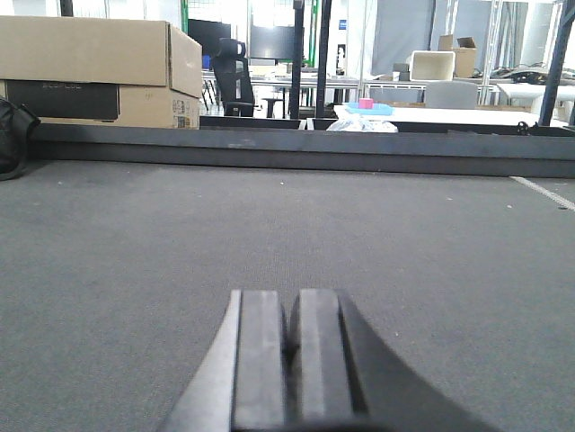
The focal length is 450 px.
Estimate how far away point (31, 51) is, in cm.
92.7
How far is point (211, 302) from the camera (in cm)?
43.7
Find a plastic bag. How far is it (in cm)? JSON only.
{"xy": [354, 123], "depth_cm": 161.6}
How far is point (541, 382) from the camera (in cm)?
33.9
